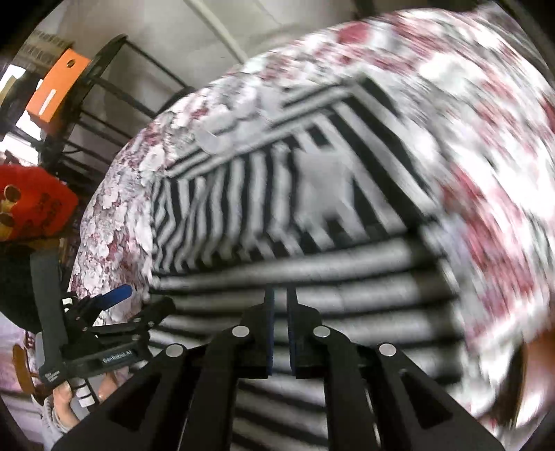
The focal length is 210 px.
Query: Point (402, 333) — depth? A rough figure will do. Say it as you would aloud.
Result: Twelve centimetres
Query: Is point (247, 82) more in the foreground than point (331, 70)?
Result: No
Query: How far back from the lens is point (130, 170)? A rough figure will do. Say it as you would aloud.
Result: Forty-two centimetres
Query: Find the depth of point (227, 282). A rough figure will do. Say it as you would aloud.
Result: Twenty-two centimetres
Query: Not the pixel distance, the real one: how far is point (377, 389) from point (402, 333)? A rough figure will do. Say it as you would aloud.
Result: Nine centimetres
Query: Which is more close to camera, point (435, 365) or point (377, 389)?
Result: Point (377, 389)
